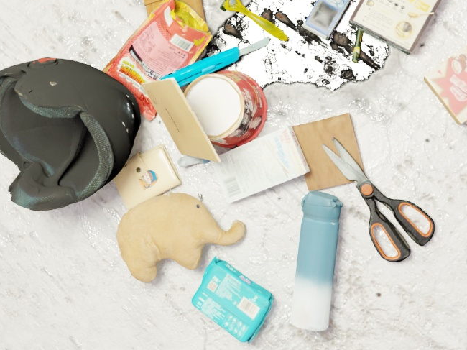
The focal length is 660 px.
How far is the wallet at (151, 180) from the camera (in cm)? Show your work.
Edges: (117, 190), (174, 164)
Physical size across the view: about 11.3 cm
Size in pixels = sqrt((174 - 117)^2 + (190 - 164)^2) = 63 px
Distance = focal length * physical size / size in pixels = 660 * 11.3 / 63 = 118.4 cm
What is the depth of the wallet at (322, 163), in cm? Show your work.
Edges: (321, 119), (337, 186)
Physical size across the view: about 11.4 cm
Size in pixels = sqrt((337 - 321)^2 + (186 - 119)^2) = 69 px
Distance = focal length * physical size / size in pixels = 660 * 11.4 / 69 = 109.0 cm
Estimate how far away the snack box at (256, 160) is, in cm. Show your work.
Edges: (219, 181), (300, 148)
Physical size across the view: about 14.9 cm
Size in pixels = sqrt((300 - 219)^2 + (181 - 148)^2) = 87 px
Distance = focal length * physical size / size in pixels = 660 * 14.9 / 87 = 113.0 cm
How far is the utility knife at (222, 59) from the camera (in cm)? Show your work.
Edges: (175, 80), (269, 38)
Physical size across the view: about 17.8 cm
Size in pixels = sqrt((269 - 175)^2 + (80 - 38)^2) = 103 px
Distance = focal length * physical size / size in pixels = 660 * 17.8 / 103 = 114.1 cm
